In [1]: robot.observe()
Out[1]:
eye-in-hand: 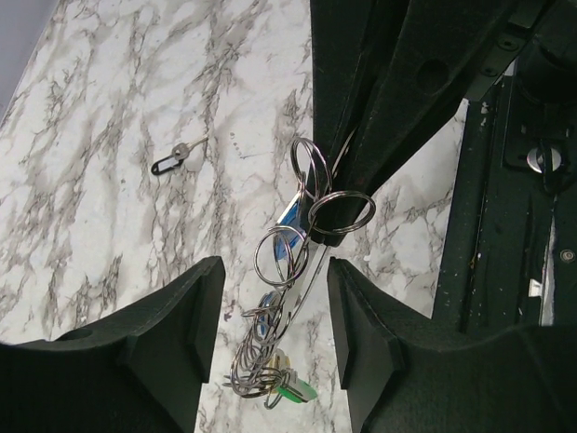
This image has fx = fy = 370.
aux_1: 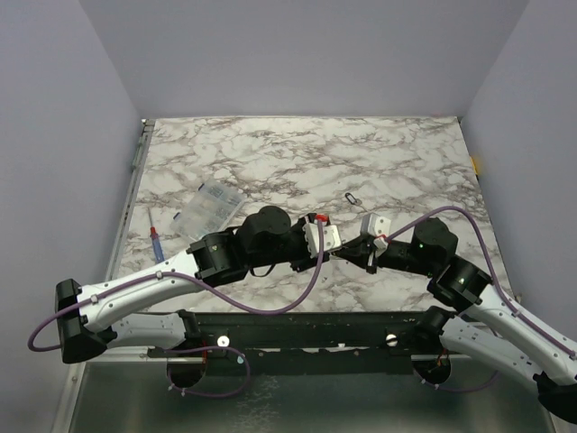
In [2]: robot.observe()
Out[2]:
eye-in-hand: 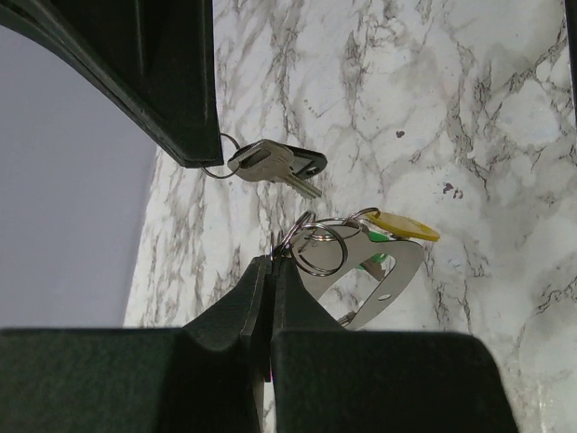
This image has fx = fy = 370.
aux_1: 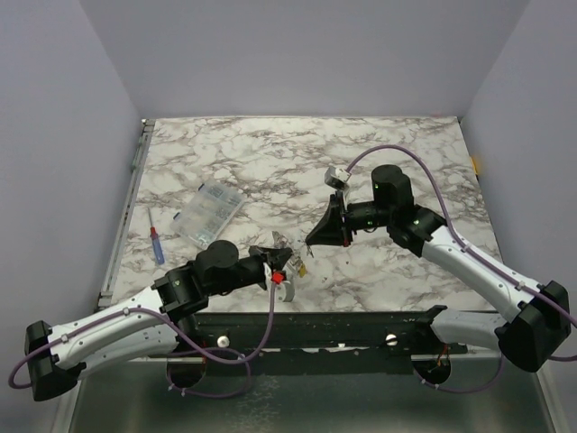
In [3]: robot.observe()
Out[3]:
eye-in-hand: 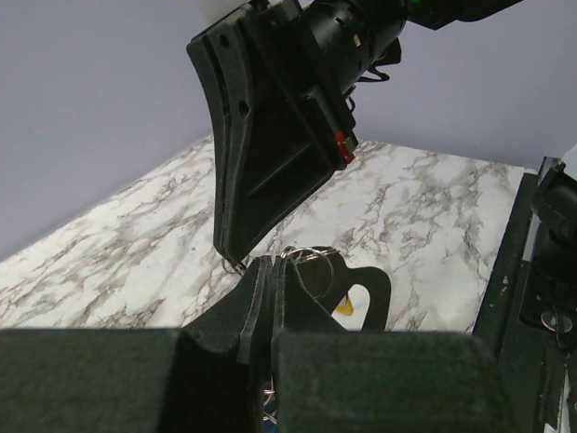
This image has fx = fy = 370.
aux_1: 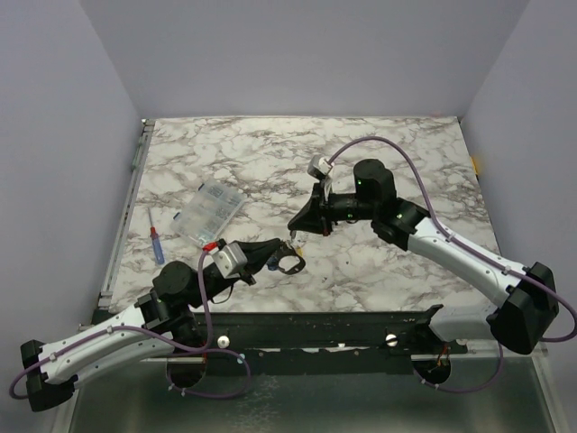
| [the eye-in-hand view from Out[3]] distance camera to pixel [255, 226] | 21 cm. |
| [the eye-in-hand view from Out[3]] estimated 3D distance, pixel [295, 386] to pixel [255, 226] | 18 cm. |
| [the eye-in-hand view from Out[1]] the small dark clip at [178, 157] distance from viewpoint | 48 cm. |
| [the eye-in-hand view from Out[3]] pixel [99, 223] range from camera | 69 cm. |
